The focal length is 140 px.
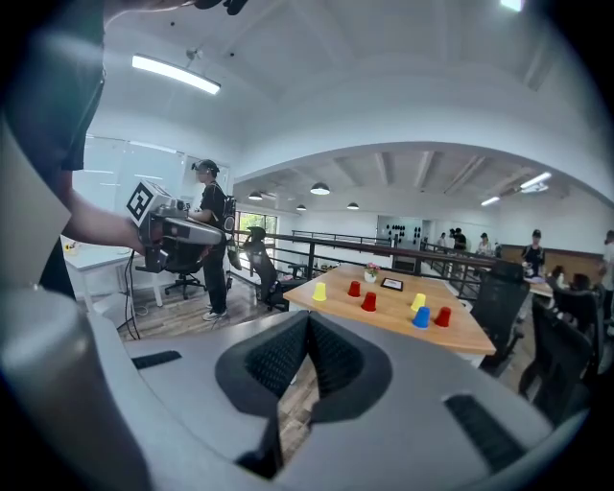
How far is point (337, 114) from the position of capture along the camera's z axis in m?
1.598

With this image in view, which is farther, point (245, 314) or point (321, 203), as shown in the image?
point (321, 203)

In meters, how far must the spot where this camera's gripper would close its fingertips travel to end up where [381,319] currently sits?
0.602

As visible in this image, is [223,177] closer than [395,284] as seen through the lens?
No

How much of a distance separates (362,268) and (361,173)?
4.821 meters

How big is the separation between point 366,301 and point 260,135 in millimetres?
3344

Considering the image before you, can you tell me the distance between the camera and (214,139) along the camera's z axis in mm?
2224

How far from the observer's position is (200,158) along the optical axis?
2.102 meters

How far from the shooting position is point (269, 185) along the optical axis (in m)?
5.902

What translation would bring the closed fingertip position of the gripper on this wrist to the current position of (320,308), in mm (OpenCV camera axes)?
(57, 243, 517)

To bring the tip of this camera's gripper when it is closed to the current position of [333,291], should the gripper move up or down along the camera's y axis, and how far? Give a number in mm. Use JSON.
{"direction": "down", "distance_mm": 229}

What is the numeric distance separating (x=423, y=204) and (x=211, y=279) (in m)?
7.092

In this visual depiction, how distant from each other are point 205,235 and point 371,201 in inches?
268.22

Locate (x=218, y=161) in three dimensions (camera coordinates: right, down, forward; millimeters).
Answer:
(-1850, -1650, 2421)

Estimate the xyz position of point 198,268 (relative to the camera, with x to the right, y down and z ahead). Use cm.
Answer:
(-184.8, 41.3, 203.9)

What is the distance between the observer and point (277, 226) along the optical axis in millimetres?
7186

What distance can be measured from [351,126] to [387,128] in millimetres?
448

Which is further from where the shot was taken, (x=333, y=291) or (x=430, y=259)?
(x=430, y=259)

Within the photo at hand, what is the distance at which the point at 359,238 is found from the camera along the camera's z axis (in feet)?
21.826

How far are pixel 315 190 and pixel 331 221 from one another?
12.062ft

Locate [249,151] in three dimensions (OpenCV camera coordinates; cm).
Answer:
(-126.1, -192.0, 263.5)

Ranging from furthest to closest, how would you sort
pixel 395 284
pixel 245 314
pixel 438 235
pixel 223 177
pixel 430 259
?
pixel 438 235, pixel 223 177, pixel 245 314, pixel 430 259, pixel 395 284

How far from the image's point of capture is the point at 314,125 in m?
1.795

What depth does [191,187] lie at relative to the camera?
7.592 feet

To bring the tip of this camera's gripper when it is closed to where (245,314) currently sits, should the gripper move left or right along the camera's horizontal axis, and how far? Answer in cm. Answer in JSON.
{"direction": "left", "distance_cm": 84.2}

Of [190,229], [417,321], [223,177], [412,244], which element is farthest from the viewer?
[412,244]

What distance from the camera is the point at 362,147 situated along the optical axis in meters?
1.463
